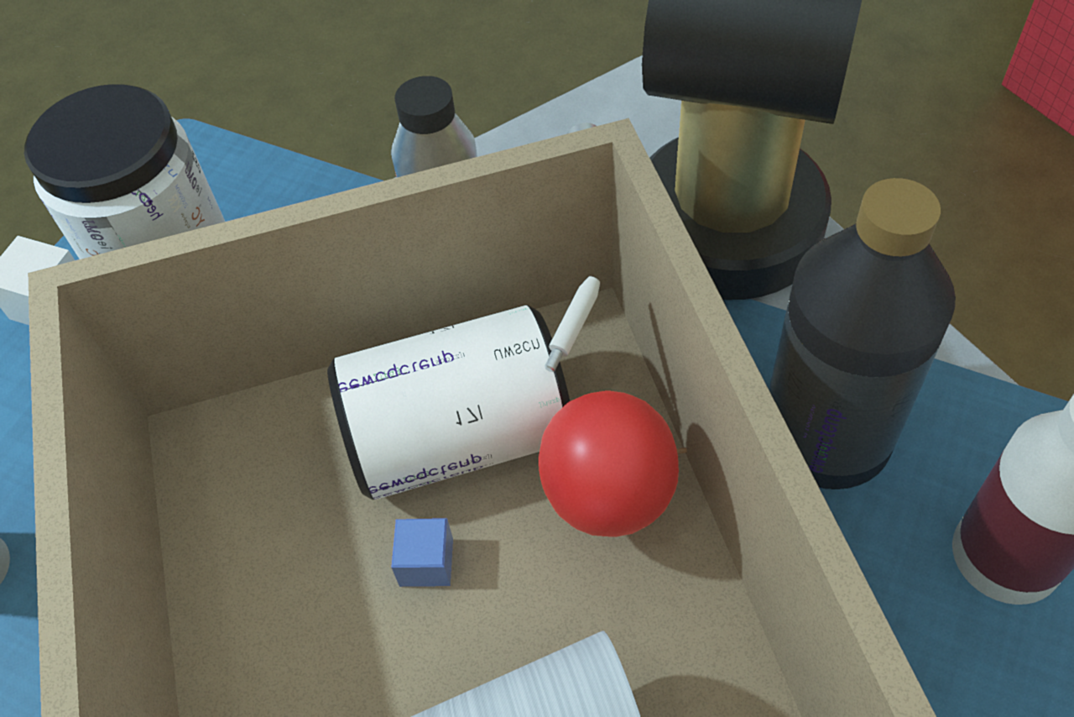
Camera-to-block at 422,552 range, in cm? Approx. 50.8 cm
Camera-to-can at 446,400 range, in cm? Approx. 50.4 cm
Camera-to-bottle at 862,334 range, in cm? Approx. 44.3 cm
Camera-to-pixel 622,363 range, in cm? Approx. 59.3 cm
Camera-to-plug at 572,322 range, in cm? Approx. 51.1 cm
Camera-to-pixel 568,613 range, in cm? Approx. 51.3 cm
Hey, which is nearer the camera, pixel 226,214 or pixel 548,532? Pixel 548,532
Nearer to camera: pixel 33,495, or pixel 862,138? Pixel 33,495
